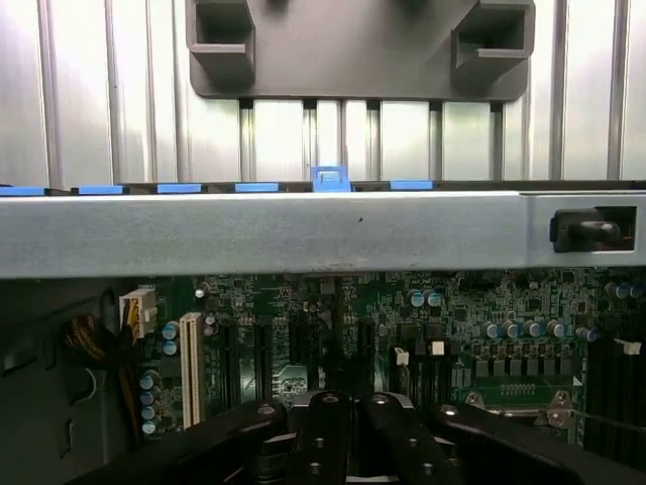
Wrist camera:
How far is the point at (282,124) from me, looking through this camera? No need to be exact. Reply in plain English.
From where the picture was taken, the point at (282,124) is about 25 centimeters away.

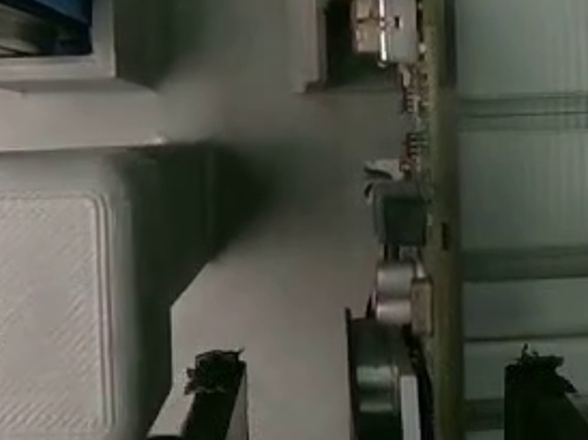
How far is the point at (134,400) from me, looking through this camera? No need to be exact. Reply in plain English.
From where the picture was taken, the point at (134,400) is about 8 centimeters away.

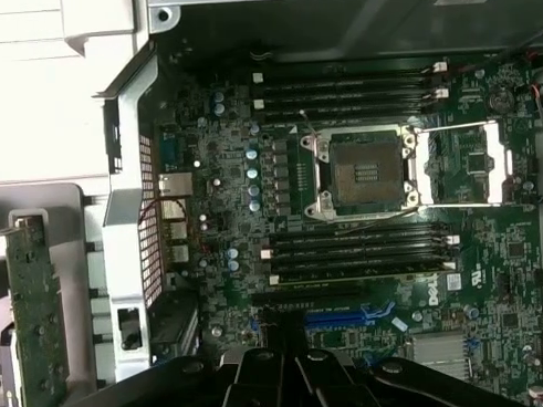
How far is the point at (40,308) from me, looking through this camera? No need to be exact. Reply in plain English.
From where the picture was taken, the point at (40,308) is about 31 centimeters away.

